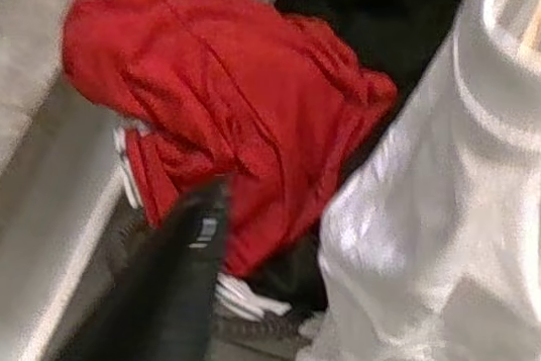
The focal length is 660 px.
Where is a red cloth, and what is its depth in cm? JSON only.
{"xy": [239, 76], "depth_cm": 40.8}
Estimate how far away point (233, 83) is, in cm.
40.7
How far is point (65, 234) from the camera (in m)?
0.61
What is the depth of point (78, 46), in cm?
41.6
